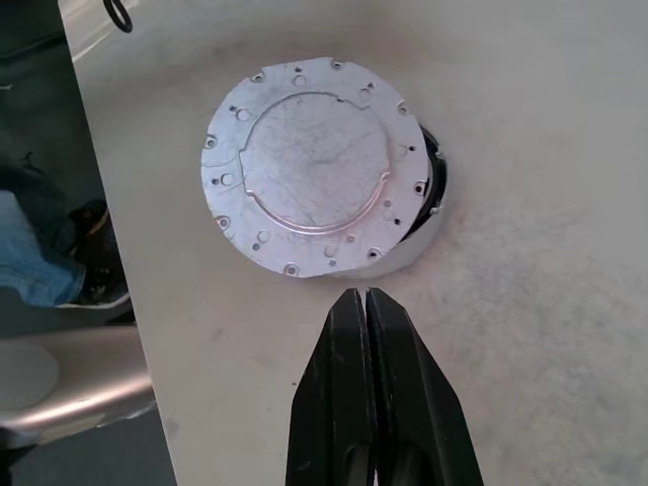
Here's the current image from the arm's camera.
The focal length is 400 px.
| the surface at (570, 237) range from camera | 188 millimeters |
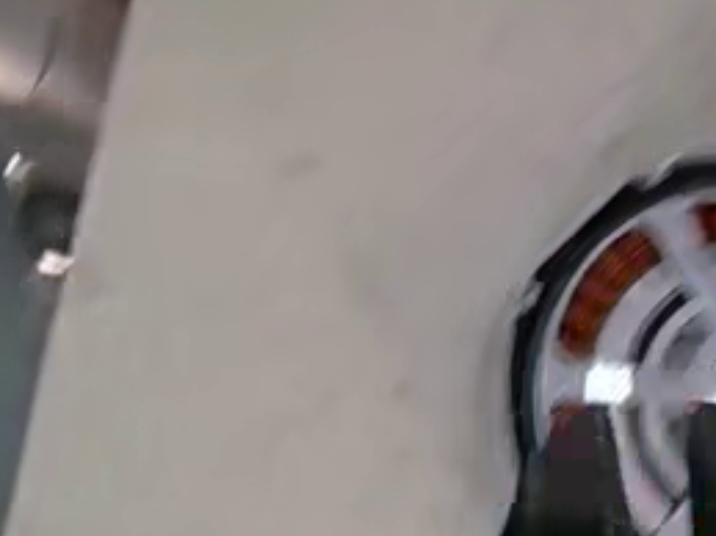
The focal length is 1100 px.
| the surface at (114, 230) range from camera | 215 millimeters |
